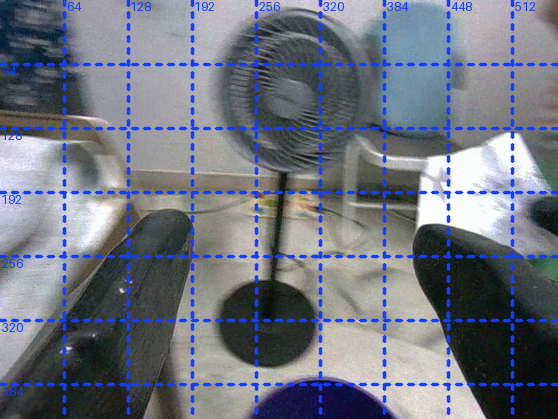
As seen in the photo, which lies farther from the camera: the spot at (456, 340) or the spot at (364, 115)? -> the spot at (364, 115)
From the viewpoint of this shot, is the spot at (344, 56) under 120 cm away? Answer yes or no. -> yes
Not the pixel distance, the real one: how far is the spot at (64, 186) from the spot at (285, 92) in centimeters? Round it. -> 40 cm
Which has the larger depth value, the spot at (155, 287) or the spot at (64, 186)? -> the spot at (64, 186)
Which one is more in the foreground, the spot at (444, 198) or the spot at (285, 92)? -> the spot at (444, 198)
